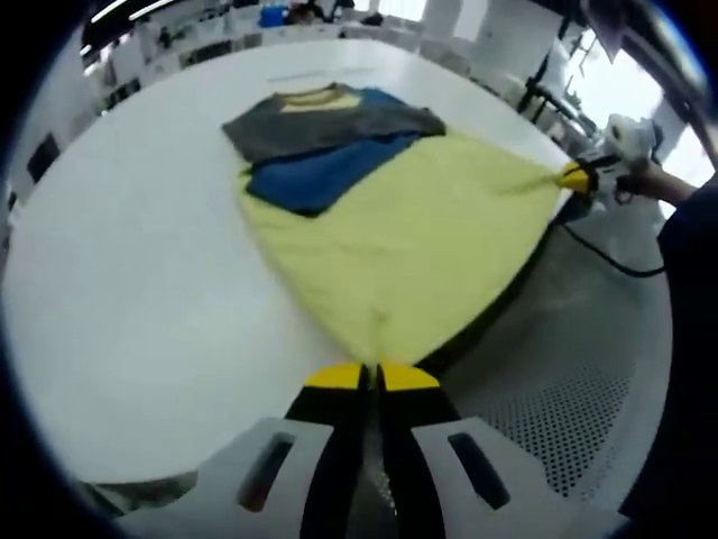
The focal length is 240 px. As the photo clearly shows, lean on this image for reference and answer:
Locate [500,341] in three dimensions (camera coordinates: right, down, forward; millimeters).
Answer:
(112, 67, 173)

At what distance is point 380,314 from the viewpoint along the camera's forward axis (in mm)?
158

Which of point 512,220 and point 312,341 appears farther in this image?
point 512,220

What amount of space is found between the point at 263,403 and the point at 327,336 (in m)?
0.07

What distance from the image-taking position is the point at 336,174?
240 millimetres

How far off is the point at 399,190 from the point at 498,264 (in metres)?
0.13

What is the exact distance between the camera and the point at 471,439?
0.162 ft

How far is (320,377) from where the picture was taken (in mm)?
95

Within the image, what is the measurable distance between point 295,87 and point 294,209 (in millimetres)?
358

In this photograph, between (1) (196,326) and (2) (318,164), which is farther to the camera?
(2) (318,164)

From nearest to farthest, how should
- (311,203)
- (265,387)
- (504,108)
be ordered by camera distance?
1. (265,387)
2. (311,203)
3. (504,108)

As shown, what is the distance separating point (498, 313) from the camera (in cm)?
18.8

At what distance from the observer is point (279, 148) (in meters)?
0.24

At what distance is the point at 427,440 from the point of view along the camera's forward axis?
5.2 centimetres

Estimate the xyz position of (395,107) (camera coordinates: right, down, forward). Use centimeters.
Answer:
(4.5, -26.6, 34.4)

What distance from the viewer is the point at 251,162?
0.765 feet

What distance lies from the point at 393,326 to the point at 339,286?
47 millimetres

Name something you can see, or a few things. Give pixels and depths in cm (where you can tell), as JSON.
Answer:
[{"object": "garment", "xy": [381, 235], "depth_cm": 20.3}, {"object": "table", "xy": [135, 281]}]
